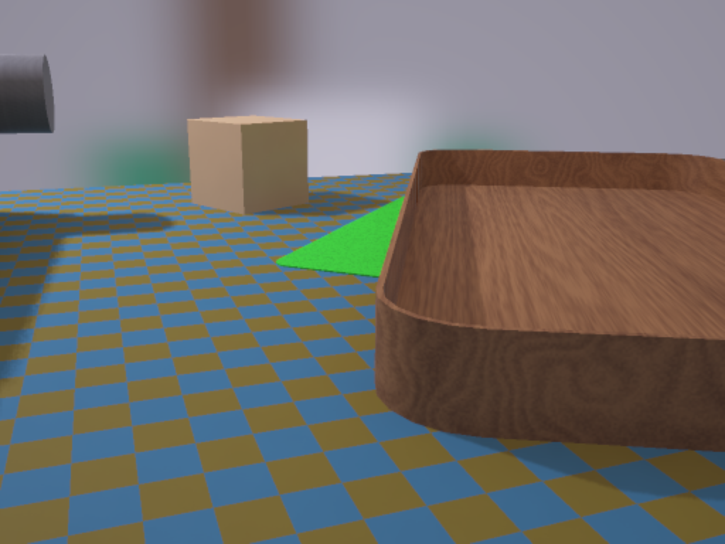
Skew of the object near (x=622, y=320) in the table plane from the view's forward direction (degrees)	6
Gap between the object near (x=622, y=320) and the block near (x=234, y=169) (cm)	7.1
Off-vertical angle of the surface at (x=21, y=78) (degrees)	25
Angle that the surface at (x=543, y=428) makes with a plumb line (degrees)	0
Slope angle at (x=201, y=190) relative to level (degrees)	90
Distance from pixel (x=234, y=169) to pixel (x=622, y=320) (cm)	26.4
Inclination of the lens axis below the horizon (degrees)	16
